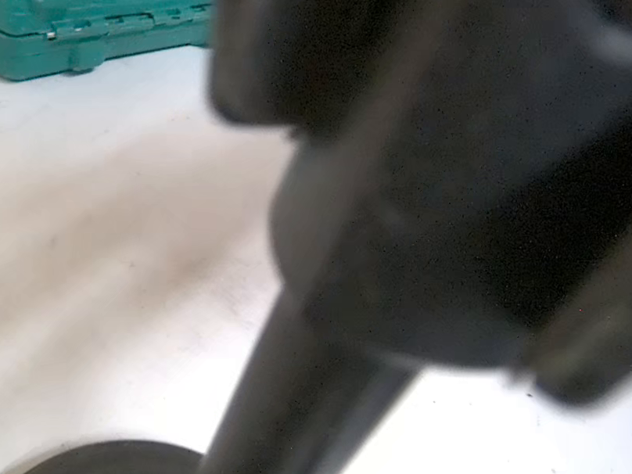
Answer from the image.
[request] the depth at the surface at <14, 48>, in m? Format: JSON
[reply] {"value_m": 0.267}
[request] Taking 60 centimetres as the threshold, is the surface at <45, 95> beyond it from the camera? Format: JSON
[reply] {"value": false}
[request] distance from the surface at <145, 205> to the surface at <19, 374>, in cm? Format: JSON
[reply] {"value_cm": 11.3}
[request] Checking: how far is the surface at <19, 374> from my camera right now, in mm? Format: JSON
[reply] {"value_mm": 158}
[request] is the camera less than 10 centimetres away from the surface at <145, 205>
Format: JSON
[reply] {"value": false}
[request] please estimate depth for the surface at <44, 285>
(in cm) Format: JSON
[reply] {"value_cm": 18.9}
